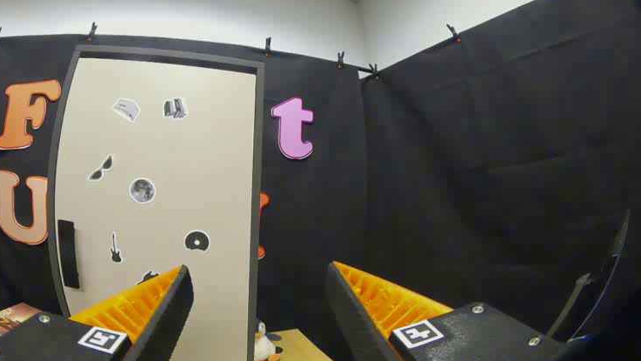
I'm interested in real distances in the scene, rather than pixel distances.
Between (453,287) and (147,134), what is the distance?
3.329 ft

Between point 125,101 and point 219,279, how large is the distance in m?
0.401

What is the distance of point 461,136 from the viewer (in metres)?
0.868

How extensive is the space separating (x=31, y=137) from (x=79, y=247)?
754mm

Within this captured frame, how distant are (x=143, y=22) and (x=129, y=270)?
135.1 cm

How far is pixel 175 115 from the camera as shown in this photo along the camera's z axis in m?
0.432

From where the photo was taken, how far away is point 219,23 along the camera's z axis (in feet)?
3.942

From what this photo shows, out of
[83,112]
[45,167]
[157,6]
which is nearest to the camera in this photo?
[83,112]

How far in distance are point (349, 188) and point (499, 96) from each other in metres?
0.757

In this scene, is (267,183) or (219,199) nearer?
(219,199)

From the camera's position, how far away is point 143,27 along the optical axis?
998mm

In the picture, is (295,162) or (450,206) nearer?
(450,206)

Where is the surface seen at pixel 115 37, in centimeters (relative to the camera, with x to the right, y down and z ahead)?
(-81.3, -66.4, 79.6)

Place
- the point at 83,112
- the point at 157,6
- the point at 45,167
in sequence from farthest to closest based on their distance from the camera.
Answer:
the point at 157,6
the point at 45,167
the point at 83,112

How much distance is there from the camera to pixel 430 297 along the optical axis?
35.57 inches

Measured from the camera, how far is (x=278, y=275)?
1.132 meters

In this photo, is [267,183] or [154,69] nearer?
[154,69]

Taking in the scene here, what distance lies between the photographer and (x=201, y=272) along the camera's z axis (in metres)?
0.443

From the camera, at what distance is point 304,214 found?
46.85 inches

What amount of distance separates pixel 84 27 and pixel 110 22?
0.145 m

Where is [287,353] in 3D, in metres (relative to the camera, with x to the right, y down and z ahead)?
(-0.069, 0.682, 0.801)

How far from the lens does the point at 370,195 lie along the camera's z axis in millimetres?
1192

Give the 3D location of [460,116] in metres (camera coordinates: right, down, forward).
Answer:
(0.487, -0.225, 0.868)
